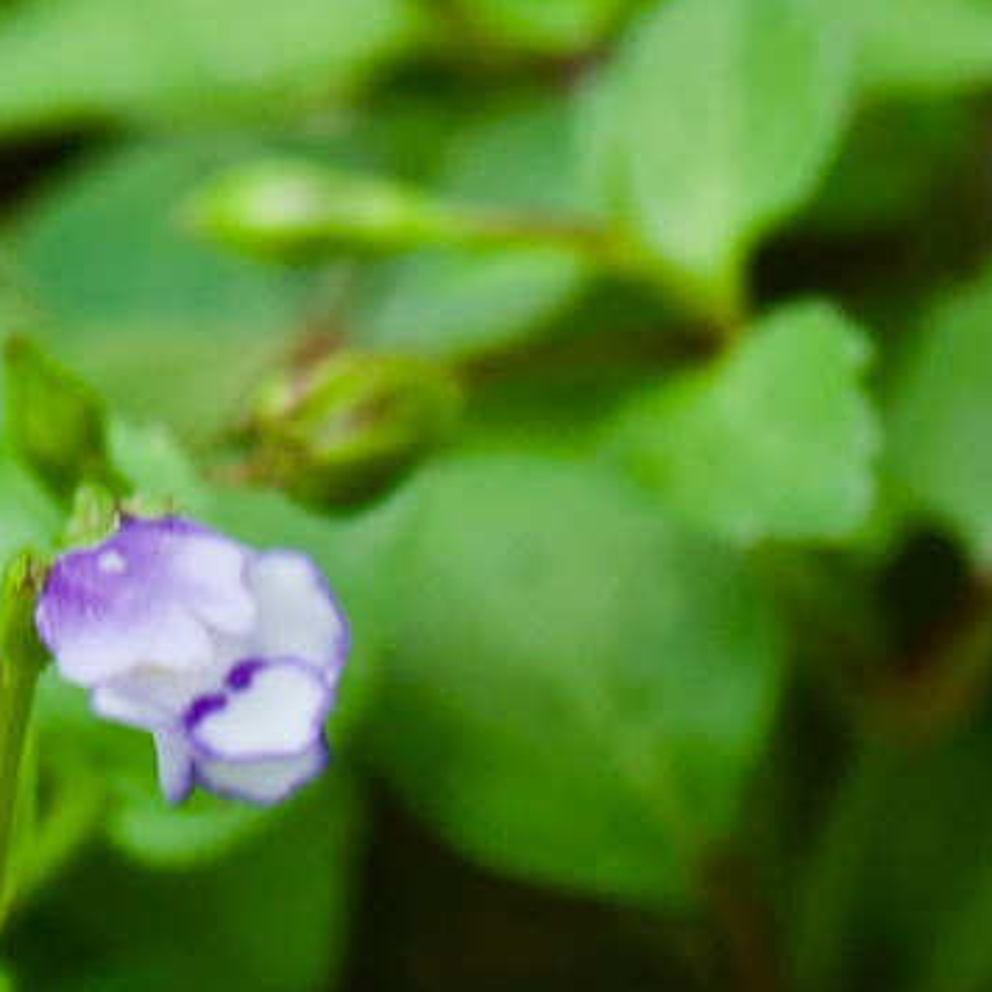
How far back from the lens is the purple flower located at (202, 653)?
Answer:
0.127m
